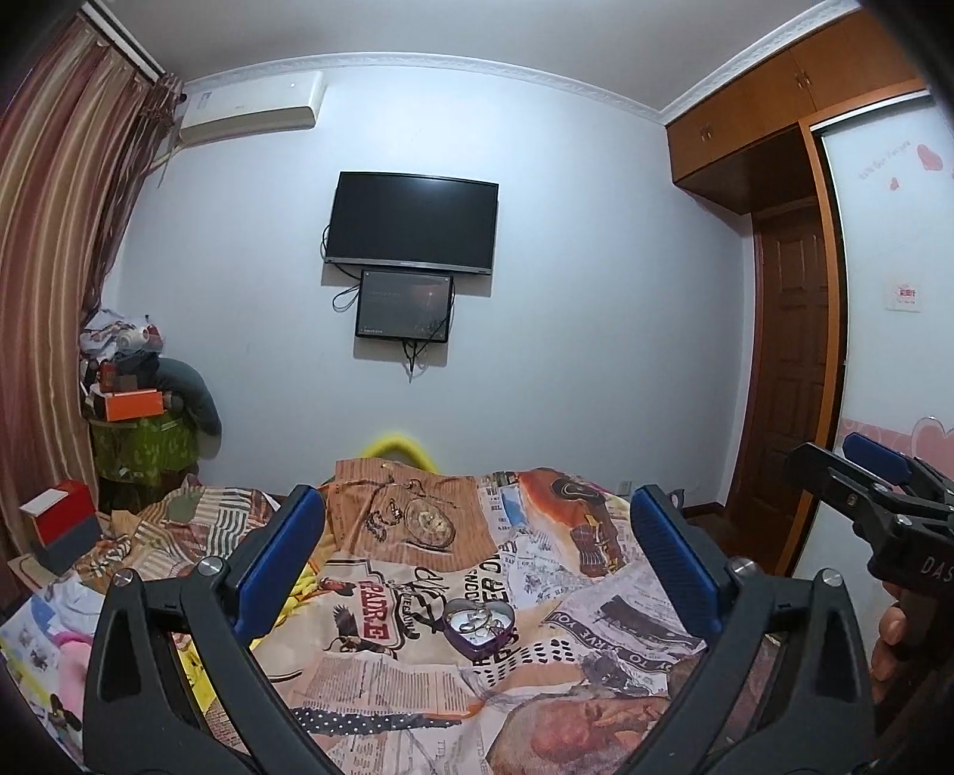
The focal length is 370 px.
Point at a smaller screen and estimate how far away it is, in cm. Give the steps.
Location: (404, 306)
Edges: (358, 302), (449, 309)
Size in pixels = √((449 − 358)² + (309 − 302)²) = 91 px
Actual size ≈ 38.5 cm
Distance from the camera = focal length × actual size ÷ size in pixels = 370 × 38.5 ÷ 91 = 156.5 cm
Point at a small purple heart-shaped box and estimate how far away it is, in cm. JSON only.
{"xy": [480, 626], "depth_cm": 42.2}
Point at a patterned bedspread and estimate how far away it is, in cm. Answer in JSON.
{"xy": [418, 674], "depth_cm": 33.6}
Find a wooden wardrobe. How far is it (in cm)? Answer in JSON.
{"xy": [781, 370], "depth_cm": 157.1}
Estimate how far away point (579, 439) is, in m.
1.773
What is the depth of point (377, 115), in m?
1.412
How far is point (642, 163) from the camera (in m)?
1.669
